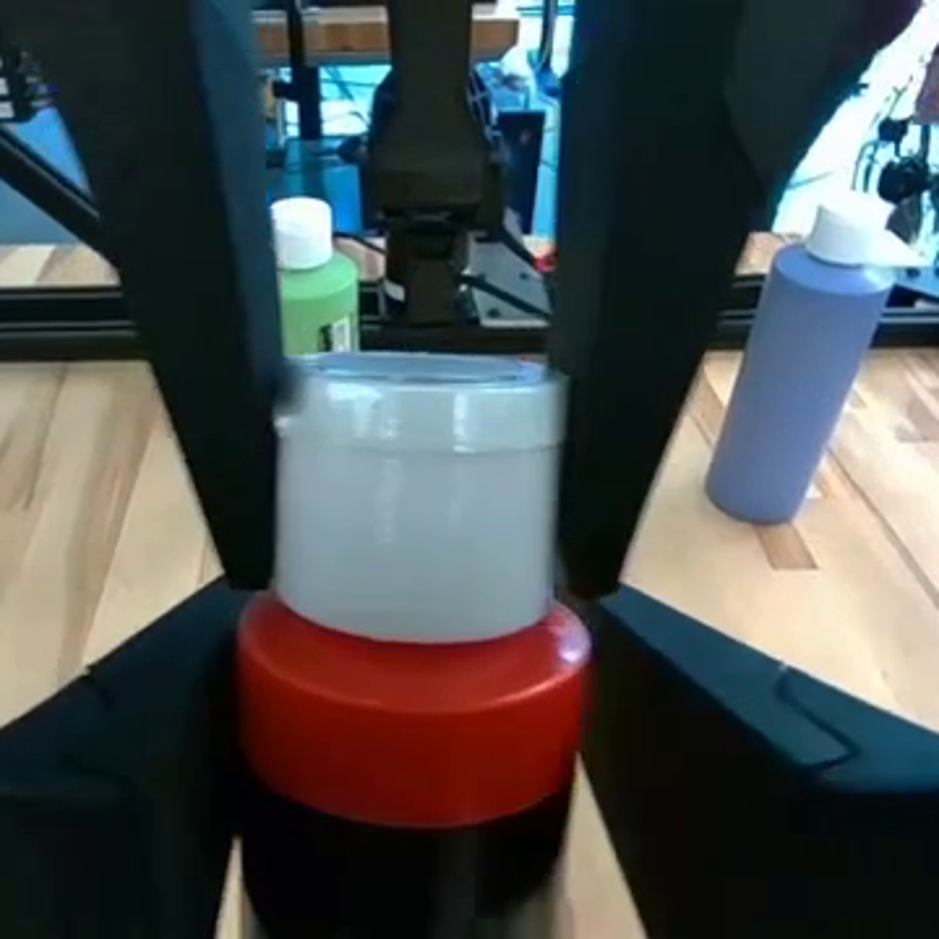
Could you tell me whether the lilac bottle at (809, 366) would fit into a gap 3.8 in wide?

Yes

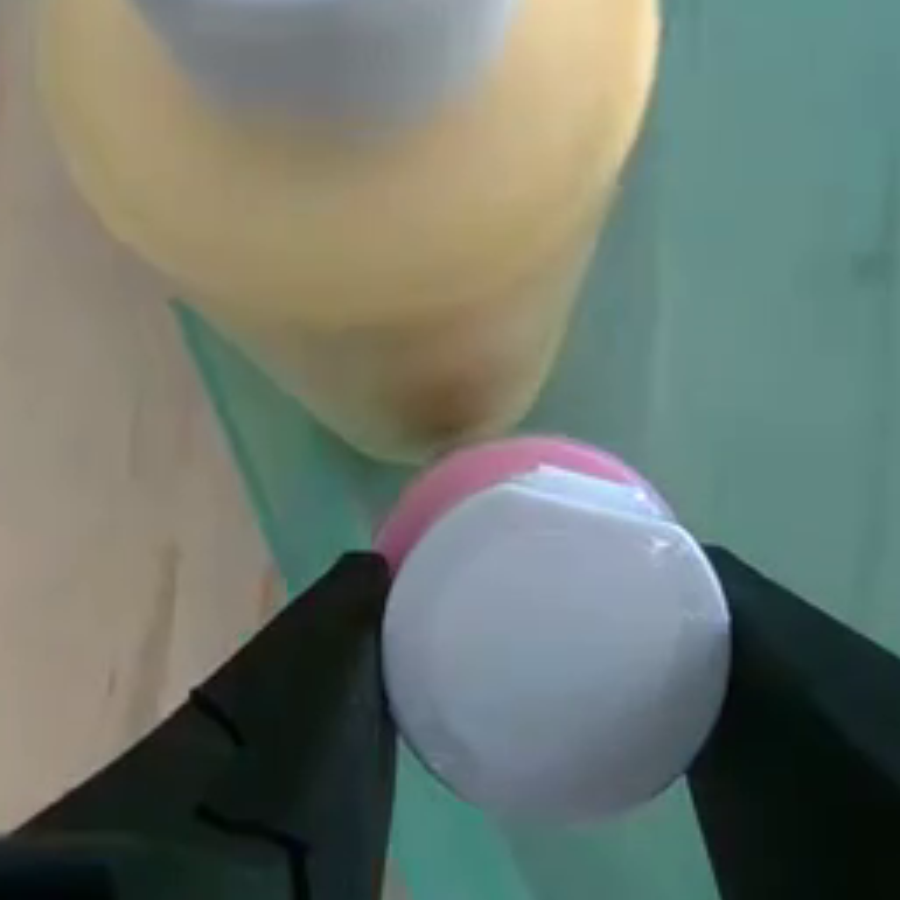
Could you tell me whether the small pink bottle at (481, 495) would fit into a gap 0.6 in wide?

No

